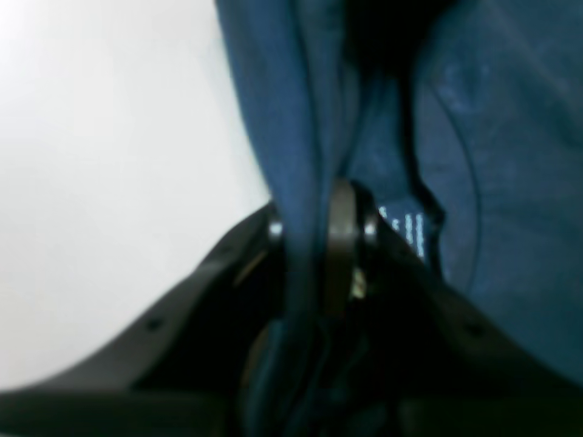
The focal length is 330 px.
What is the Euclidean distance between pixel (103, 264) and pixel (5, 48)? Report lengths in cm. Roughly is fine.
6 centimeters
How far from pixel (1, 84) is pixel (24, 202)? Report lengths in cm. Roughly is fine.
3 centimeters
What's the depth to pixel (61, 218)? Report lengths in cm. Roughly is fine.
9 centimeters
